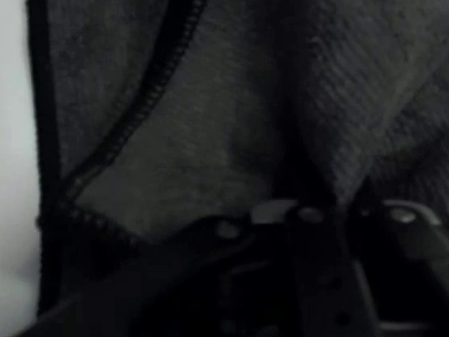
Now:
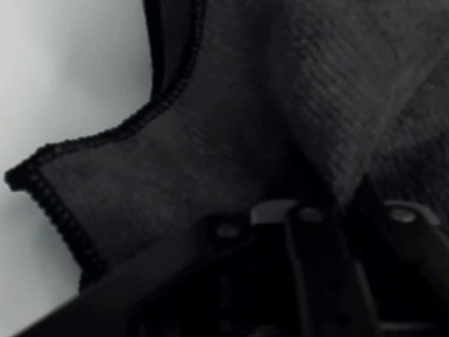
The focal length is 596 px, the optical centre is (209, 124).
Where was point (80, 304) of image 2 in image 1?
on the gripper
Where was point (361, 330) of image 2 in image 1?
on the gripper
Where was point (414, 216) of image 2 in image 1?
on the gripper
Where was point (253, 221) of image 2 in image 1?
on the gripper
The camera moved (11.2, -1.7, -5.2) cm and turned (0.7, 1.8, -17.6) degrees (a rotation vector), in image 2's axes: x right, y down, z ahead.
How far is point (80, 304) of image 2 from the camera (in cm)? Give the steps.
Same point in image 1: it moves with the camera, so can't triangulate
Estimated depth ≈ 9.8 cm
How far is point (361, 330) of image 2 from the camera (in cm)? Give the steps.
Same point in image 1: it moves with the camera, so can't triangulate
Estimated depth ≈ 8.6 cm
